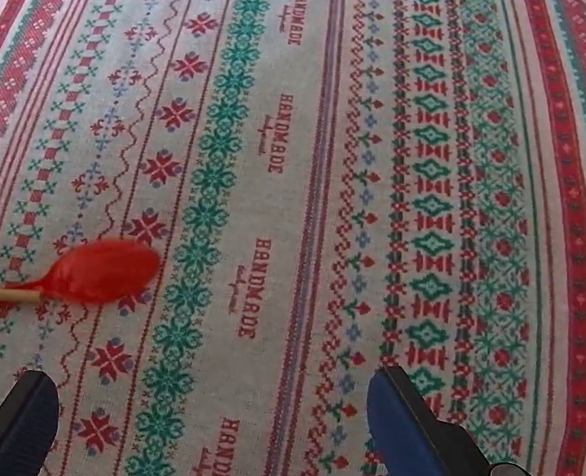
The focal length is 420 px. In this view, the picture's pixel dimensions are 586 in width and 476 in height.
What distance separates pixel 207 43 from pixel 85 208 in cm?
10.3

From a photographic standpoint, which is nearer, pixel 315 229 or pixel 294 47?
pixel 315 229

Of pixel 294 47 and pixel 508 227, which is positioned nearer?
pixel 508 227

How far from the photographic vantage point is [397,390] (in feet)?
0.358

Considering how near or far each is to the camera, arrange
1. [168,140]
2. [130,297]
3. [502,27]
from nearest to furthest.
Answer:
[130,297]
[168,140]
[502,27]

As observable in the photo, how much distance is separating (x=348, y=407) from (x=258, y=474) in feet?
0.134

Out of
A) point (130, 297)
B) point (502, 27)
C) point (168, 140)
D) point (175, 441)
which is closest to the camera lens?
point (175, 441)

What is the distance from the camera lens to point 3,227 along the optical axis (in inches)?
8.06

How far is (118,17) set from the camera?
0.808 ft

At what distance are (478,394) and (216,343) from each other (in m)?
0.103

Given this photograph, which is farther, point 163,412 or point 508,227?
point 508,227

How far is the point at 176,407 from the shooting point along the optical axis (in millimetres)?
177

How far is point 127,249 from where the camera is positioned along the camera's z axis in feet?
0.650

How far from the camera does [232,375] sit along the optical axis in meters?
0.182

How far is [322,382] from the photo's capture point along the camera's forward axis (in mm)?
180

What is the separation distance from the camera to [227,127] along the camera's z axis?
0.221 metres

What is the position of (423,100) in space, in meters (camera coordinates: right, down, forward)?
(0.063, -0.064, 0.227)

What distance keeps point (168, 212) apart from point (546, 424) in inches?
7.10

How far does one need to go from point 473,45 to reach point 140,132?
0.175 metres

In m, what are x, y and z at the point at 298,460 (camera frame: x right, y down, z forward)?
(0.004, 0.080, 0.170)

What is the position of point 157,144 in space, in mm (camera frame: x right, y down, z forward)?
(-60, -42, 218)

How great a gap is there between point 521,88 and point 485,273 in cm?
10.3

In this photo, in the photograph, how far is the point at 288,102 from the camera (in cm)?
22.6
